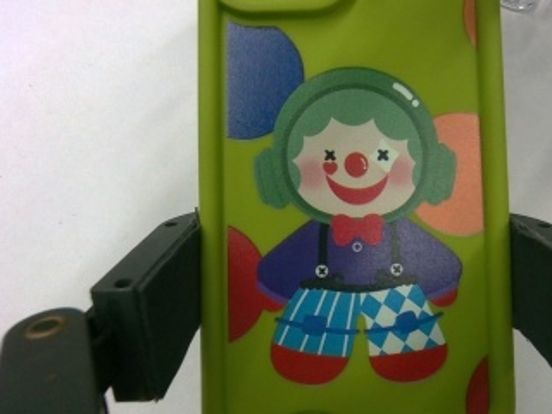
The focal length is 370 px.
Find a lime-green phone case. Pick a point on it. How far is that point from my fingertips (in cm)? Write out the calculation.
Where the fingertips would meet: pixel (354, 228), depth: about 11.2 cm
Lime-green phone case: pixel (354, 209), depth: about 8.2 cm
Forward = object depth - fingertip depth = 8.2 - 11.2 = -3.0 cm
Right of the fingertips: about -0.3 cm
Down from the fingertips: about -0.6 cm
Straight-line distance = sqrt(forward^2 + right^2 + down^2) = sqrt((-3.0)^2 + (-0.3)^2 + (-0.6)^2) = 3.1 cm
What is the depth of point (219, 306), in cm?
8.2
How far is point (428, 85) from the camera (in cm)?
8.2
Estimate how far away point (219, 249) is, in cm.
8.2
